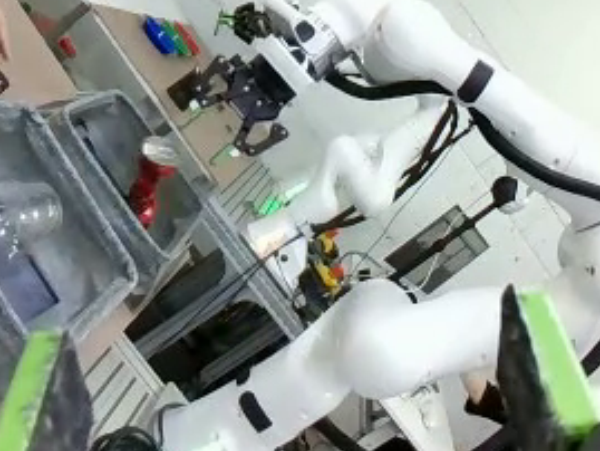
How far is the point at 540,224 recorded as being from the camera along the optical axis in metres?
3.389

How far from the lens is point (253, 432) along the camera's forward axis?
1.057 metres

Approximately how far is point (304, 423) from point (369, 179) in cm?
112.2

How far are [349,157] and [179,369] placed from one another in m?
0.961

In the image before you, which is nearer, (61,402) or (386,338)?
(61,402)

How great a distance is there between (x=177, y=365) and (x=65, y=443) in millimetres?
2533

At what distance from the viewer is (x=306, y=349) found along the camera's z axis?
3.490 feet

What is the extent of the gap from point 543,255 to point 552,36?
939 millimetres

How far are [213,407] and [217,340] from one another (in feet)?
5.185

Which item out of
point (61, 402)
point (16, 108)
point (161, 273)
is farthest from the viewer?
point (161, 273)

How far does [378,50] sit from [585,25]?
2530 millimetres

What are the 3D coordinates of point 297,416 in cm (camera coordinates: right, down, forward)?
(-0.1, 25.5, 106.0)

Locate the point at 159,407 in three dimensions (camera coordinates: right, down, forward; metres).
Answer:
(-0.203, 0.271, 1.164)

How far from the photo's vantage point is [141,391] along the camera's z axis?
1.167 m

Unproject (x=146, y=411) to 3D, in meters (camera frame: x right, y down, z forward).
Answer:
(-0.218, 0.272, 1.136)

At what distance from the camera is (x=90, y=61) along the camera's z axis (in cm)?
321.3

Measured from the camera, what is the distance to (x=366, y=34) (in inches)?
40.13

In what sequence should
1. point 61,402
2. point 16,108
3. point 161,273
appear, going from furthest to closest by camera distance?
point 161,273 → point 16,108 → point 61,402

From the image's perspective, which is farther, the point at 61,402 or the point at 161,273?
the point at 161,273

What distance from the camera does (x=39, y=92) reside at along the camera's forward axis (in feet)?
3.588

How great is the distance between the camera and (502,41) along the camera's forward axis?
3.275 meters

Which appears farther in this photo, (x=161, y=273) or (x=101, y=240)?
(x=161, y=273)

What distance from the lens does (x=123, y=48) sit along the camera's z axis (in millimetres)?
2021
